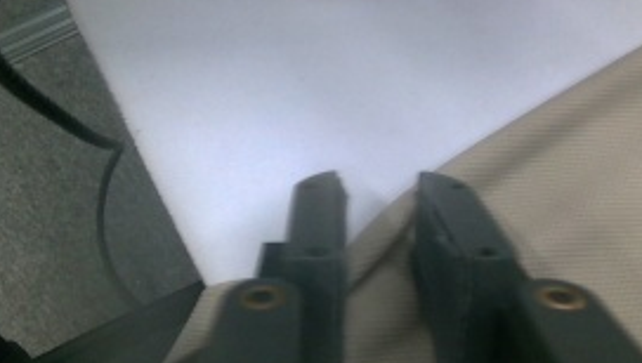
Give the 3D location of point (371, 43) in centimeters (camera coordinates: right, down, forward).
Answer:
(1.5, -4.0, 15.0)

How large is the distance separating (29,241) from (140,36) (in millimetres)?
838

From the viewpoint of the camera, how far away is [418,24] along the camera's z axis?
0.154m

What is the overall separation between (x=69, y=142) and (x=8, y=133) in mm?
120

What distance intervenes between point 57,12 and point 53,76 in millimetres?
169

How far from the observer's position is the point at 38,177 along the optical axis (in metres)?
0.912

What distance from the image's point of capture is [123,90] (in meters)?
0.140

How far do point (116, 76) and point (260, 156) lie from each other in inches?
1.97

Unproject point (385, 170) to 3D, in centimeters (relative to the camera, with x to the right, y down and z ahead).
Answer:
(1.6, -0.3, 12.2)

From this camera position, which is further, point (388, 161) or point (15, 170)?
point (15, 170)

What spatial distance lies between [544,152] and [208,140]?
8.3 centimetres

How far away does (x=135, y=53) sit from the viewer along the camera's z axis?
0.149 metres

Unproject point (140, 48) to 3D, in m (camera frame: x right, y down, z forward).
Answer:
(-0.052, -0.039, 0.150)

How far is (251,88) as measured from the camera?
142 mm

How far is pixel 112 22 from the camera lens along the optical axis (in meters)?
0.156

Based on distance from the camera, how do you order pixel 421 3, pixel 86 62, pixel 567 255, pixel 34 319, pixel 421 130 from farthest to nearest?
pixel 86 62, pixel 34 319, pixel 421 3, pixel 421 130, pixel 567 255

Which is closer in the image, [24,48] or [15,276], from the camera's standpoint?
[15,276]

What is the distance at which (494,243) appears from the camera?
7.6cm

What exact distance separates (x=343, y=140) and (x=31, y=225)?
89.3 cm

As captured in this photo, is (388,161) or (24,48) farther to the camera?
(24,48)

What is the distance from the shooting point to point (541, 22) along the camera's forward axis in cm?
15.6

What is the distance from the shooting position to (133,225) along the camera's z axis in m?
0.876

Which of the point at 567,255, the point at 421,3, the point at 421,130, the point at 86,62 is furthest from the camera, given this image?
the point at 86,62
